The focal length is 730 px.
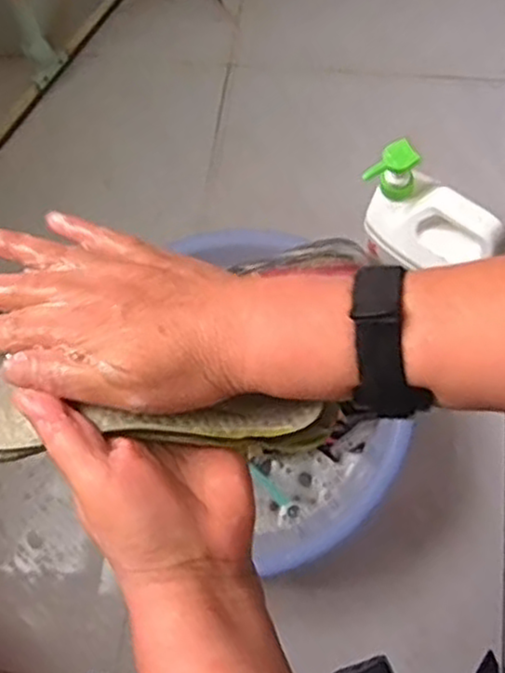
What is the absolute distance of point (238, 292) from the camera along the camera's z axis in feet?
1.141

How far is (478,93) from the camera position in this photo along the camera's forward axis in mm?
966

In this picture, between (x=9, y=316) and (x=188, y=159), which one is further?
(x=188, y=159)

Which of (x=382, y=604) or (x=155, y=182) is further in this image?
(x=155, y=182)

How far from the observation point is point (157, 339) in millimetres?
332

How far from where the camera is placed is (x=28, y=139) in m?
1.011

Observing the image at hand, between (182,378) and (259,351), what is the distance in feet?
0.124

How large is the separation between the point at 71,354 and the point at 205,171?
67.9cm

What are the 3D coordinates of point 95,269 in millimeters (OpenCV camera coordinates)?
(-76, -34, 365)

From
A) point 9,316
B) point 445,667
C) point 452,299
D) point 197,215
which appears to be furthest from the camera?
point 197,215

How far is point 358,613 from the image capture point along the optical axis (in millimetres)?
804

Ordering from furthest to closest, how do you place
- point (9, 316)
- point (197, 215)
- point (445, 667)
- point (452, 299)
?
point (197, 215) → point (445, 667) → point (9, 316) → point (452, 299)

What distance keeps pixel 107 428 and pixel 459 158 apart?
29.07 inches

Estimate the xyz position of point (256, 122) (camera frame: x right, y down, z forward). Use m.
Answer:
(0.007, -0.301, 1.013)

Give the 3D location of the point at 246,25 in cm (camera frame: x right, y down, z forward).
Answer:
(-0.7, -45.5, 105.1)

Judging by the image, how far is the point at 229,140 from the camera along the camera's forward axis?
1001 millimetres

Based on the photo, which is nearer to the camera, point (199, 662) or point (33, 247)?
point (199, 662)

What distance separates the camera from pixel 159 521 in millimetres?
331

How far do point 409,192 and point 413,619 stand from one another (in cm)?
45.5

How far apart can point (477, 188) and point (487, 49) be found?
213 millimetres

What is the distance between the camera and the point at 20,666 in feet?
2.709

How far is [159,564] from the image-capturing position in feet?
1.074

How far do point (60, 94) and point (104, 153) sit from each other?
0.385ft
